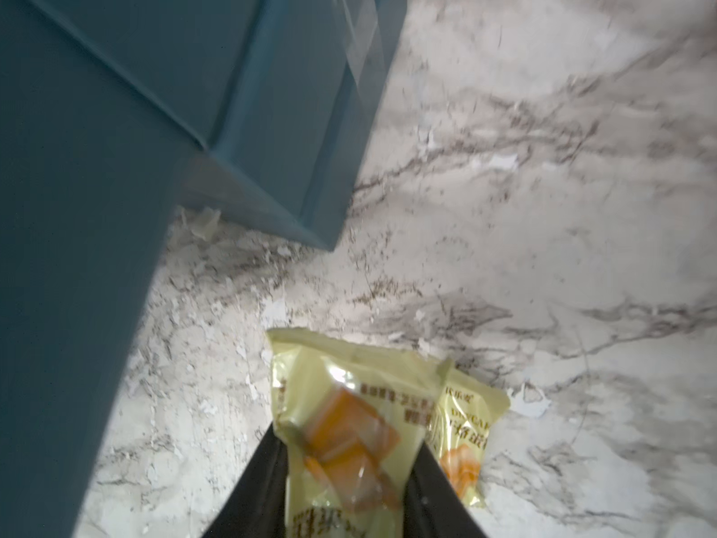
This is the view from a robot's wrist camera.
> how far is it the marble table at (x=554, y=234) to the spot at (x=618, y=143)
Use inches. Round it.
About 3 in.
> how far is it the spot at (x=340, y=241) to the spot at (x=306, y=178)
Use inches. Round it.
About 4 in.
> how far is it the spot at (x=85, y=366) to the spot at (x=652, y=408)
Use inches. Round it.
About 11 in.
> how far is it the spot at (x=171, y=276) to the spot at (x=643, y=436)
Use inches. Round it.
About 14 in.
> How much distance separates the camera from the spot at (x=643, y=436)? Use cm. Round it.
About 19 cm.
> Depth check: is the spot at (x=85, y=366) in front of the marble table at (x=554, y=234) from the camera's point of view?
Yes.
